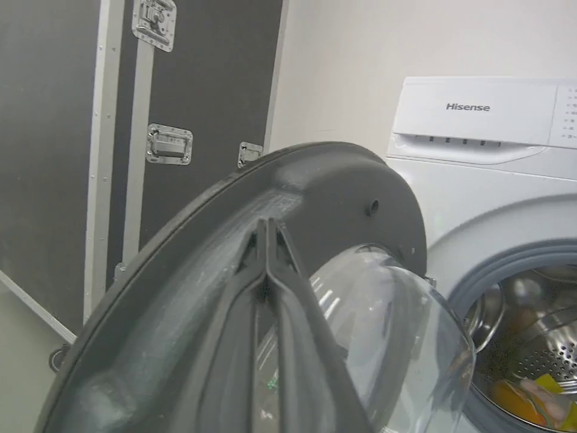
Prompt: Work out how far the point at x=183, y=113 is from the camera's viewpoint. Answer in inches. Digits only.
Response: 32.7

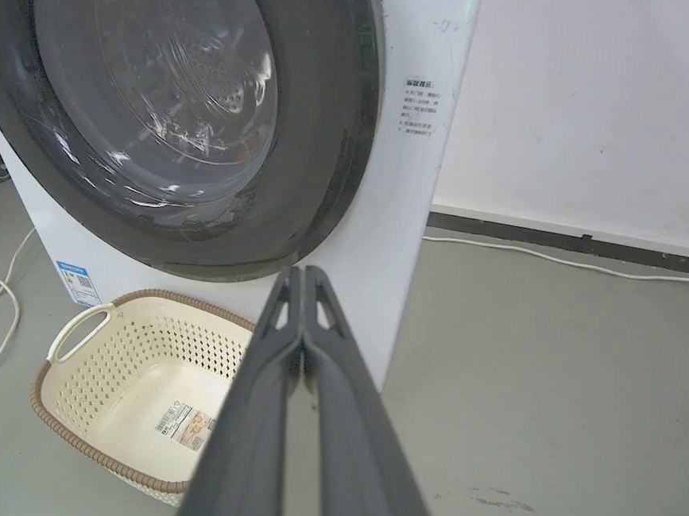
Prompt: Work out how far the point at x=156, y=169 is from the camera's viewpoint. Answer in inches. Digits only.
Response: 19.5

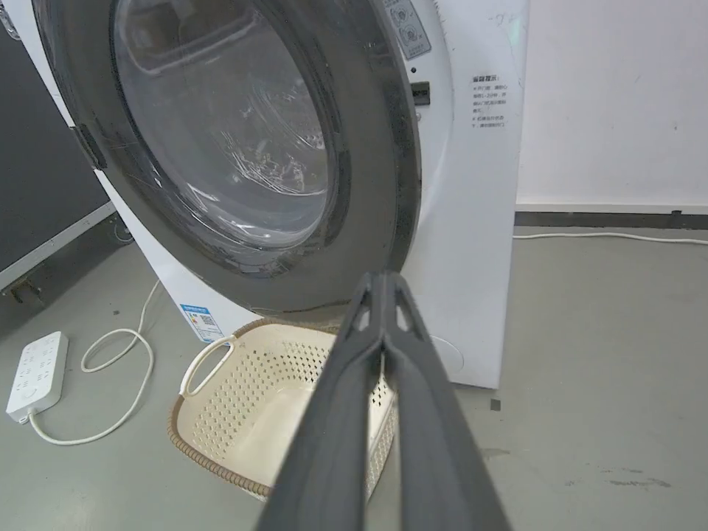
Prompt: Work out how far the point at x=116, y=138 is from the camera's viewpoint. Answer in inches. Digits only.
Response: 19.0

